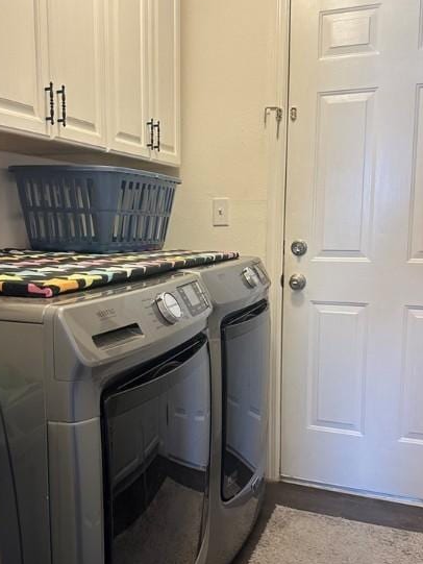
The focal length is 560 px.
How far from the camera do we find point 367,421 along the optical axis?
234 centimetres

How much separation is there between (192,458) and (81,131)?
106cm

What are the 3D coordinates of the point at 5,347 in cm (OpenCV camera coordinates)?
(-34, 11, 92)

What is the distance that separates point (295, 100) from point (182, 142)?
515mm

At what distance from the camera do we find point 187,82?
2.47 m

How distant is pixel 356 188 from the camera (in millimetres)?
2274

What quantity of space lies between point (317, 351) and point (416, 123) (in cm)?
98

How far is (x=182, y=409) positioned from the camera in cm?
125

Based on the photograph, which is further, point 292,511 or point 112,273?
point 292,511

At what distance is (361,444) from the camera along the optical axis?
2.35m

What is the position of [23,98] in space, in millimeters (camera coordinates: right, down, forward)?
(-507, -494, 1513)

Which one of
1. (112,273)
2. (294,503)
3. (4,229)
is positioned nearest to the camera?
(112,273)

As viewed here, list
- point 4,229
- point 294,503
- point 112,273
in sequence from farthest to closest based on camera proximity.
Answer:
point 294,503 → point 4,229 → point 112,273

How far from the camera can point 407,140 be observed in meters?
2.19

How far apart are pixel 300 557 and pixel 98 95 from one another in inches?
66.6

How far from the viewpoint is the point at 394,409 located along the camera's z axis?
2.30 meters

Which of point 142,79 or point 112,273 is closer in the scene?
point 112,273

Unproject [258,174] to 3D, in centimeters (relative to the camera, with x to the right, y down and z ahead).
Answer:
(20, -45, 239)

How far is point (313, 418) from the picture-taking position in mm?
2421

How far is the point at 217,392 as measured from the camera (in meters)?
1.59

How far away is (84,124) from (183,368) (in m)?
0.94

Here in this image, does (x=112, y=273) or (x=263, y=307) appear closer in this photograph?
(x=112, y=273)

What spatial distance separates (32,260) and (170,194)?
2.54 feet
